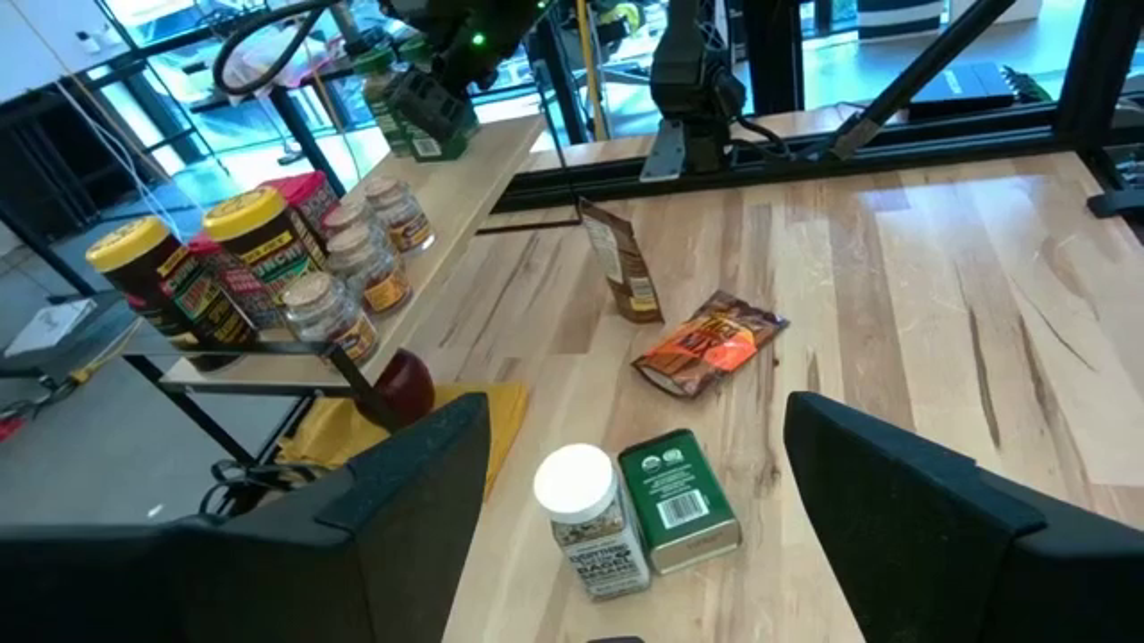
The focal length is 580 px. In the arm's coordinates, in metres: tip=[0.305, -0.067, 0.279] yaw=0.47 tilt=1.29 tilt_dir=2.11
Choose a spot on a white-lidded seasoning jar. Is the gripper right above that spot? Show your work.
White-lidded seasoning jar: at (578, 488)
Where the gripper would land: below the image
Offset right in the image ≈ -0.052 m
Offset up in the image ≈ 0.124 m
Image right, in the arm's axes = (cos(yaw), sin(yaw)) = (cos(0.47), sin(0.47)) = (0.892, 0.453)
Image up, in the arm's axes = (-sin(yaw), cos(yaw)) = (-0.453, 0.892)
Move = offset right × image right + offset up × image up = -0.052 × (0.892, 0.453) + 0.124 × (-0.453, 0.892) = (-0.103, 0.087) m
New position = tip + move = (0.305, -0.067) + (-0.103, 0.087) = (0.202, 0.020) m
Distance to move = √((-0.103)² + 0.087²) = 0.135 m
Lined up (within 0.02 m)? 0.135 ≥ 0.02, so no
